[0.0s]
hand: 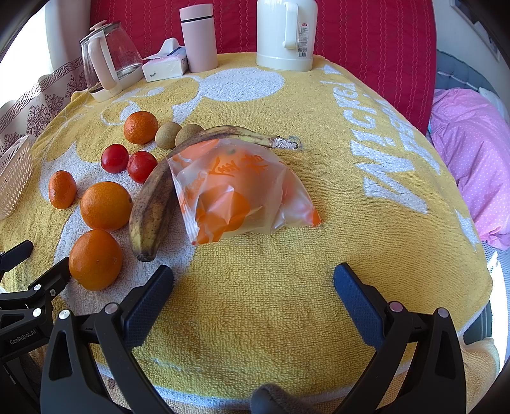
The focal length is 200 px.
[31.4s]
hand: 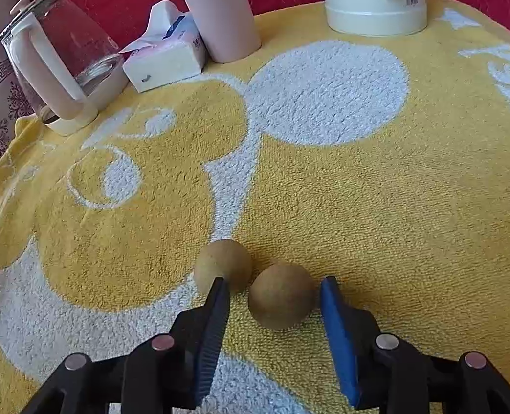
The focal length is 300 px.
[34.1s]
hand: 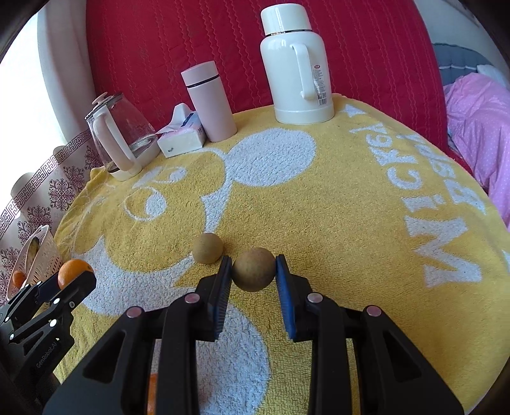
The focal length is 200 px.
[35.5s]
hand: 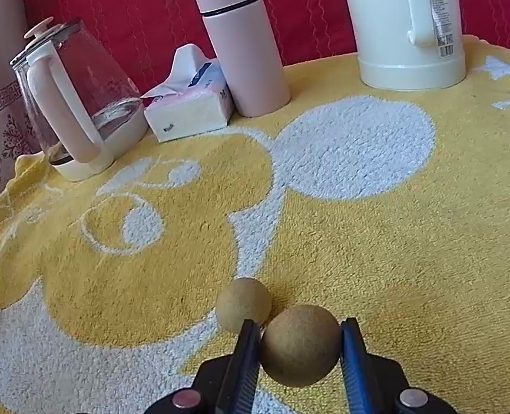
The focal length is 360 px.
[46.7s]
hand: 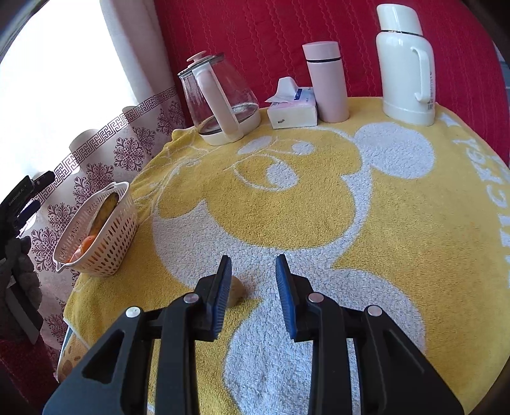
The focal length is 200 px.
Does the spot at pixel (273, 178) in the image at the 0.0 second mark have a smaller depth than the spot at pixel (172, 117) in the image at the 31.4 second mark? Yes.
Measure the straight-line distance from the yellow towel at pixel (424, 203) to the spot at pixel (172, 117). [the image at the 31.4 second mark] 20.6 cm.
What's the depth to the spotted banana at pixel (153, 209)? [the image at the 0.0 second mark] 10.5 cm.
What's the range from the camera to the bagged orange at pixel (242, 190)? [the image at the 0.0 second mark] 8.8 cm.
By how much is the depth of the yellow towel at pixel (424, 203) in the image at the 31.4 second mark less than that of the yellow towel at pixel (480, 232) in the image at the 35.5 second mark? 3.5 cm.
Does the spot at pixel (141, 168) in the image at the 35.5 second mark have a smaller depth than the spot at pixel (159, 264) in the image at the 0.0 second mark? No.
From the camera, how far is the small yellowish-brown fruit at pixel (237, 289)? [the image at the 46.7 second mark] 16.2 cm.
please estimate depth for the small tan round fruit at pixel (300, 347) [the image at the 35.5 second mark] 10.3 cm.
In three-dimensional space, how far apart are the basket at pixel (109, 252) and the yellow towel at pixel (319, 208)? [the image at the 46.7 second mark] 26.2 cm.
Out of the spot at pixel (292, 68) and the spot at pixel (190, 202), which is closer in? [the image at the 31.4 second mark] The spot at pixel (190, 202).
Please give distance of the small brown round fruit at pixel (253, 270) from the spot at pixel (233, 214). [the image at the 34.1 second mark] 10.4 cm.
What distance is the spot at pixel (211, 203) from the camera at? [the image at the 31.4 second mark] 17.9 cm.
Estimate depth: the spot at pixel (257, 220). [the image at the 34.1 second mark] 19.0 cm.
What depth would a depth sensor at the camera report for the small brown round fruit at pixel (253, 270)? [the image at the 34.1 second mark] 10.7 cm.
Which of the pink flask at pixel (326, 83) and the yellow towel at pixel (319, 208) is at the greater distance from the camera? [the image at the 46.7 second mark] The pink flask.
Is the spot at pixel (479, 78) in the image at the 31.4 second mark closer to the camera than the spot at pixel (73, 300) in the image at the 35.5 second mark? Yes.
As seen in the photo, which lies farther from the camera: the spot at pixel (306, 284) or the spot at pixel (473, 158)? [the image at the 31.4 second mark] The spot at pixel (473, 158).
